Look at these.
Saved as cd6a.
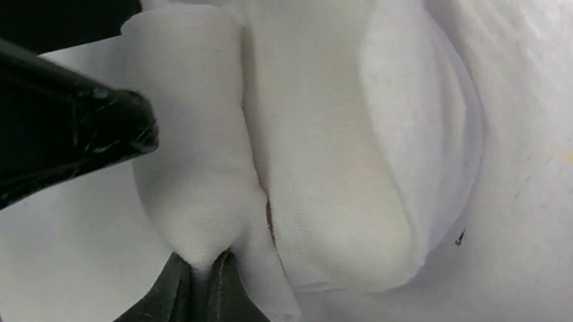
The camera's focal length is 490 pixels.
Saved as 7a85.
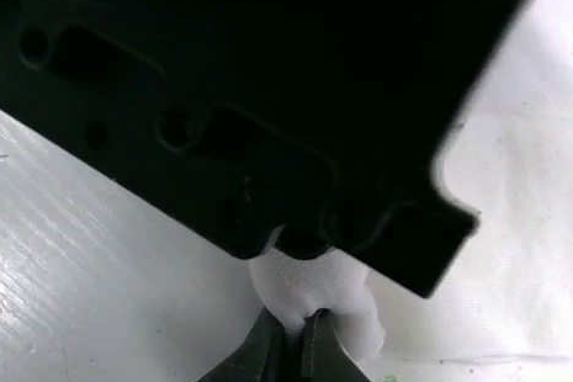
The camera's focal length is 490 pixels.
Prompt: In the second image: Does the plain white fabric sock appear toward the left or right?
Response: right

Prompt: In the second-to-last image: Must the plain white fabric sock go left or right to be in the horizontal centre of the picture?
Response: right

